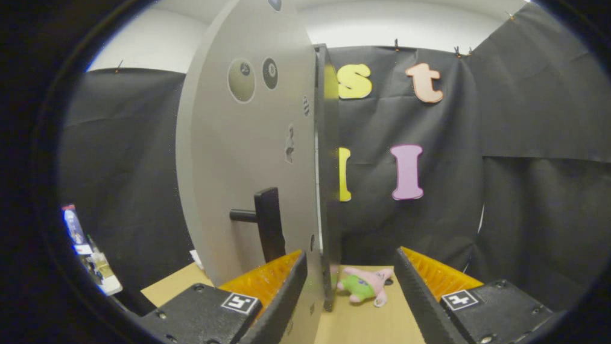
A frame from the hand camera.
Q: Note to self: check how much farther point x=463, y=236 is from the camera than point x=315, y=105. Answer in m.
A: 0.283 metres.
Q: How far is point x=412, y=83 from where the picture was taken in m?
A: 0.805 metres.
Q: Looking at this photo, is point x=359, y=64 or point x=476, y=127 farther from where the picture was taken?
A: Point x=359, y=64.
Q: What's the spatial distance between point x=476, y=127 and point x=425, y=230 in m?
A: 0.699 metres.
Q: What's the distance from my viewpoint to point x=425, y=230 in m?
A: 0.814 metres.
